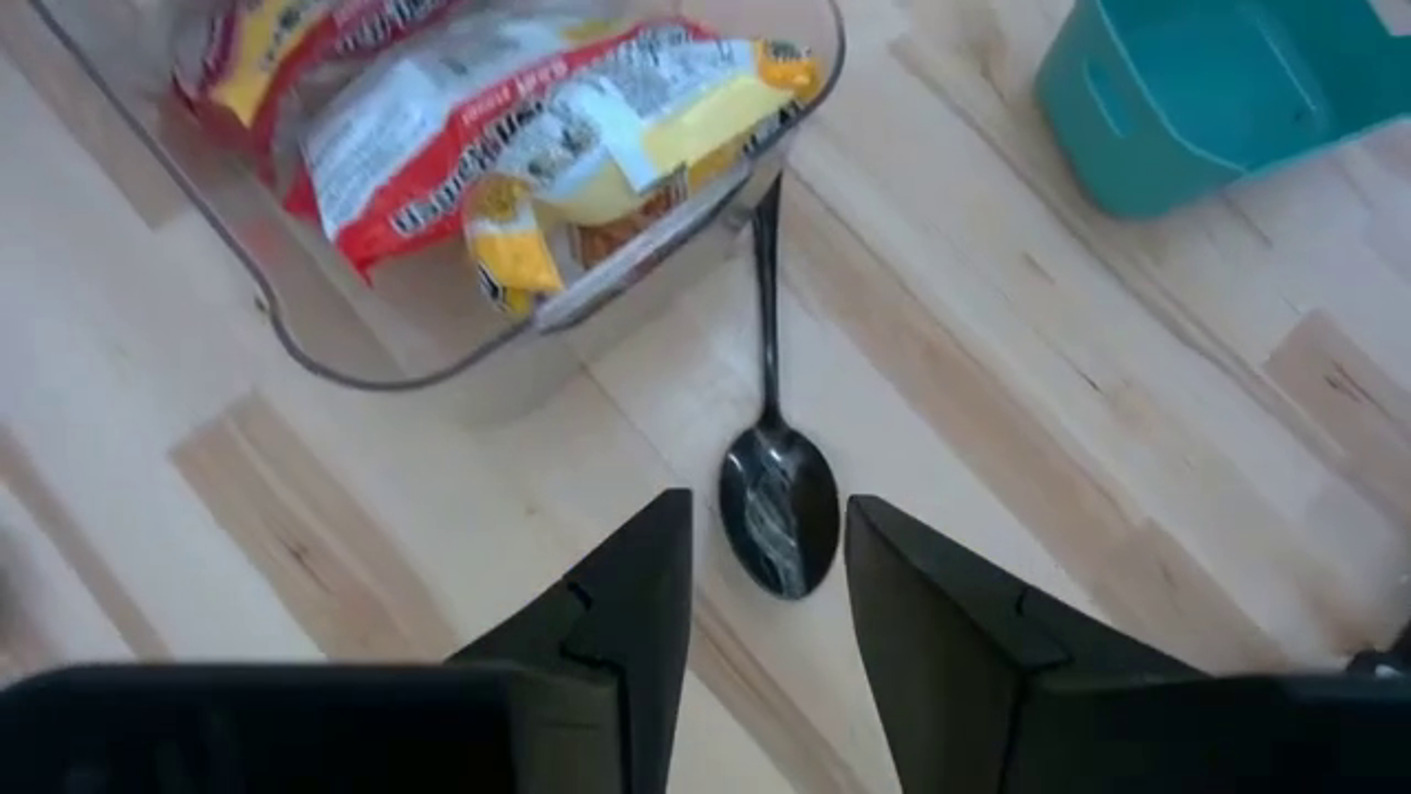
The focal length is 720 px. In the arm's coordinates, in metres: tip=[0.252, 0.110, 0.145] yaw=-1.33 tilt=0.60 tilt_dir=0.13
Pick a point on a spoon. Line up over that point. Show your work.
Spoon: pixel (777, 477)
Spot straight below the gripper: (699, 554)
Offset right in the picture ≈ 0.026 m
Offset up in the picture ≈ 0.027 m
Picture right, in the arm's axes = (cos(yaw), sin(yaw)) = (cos(-1.33), sin(-1.33)) = (0.238, -0.971)
Picture up, in the arm's axes = (-sin(yaw), cos(yaw)) = (0.971, 0.238)
Move = offset right × picture right + offset up × picture up = 0.026 × (0.238, -0.971) + 0.027 × (0.971, 0.238) = (0.032, -0.019) m
Goal = tip + move = (0.252, 0.110) + (0.032, -0.019) = (0.284, 0.091) m
Length of the move = √(0.032² + (-0.019)²) = 0.037 m
Lined up to begin with (within 0.02 m)? 0.037 ≥ 0.02, so no
